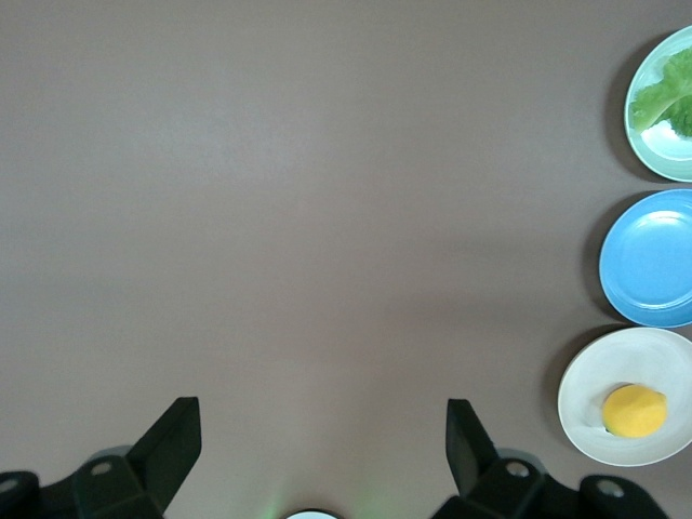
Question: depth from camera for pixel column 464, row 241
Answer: 60.9cm.

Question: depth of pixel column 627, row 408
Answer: 60.3cm.

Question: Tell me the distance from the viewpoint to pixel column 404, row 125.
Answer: 58.2cm.

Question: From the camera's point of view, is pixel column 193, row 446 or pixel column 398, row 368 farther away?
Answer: Pixel column 398, row 368.

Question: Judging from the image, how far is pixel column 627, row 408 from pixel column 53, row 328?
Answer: 88.1cm.

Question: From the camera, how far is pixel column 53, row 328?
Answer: 65.8cm.

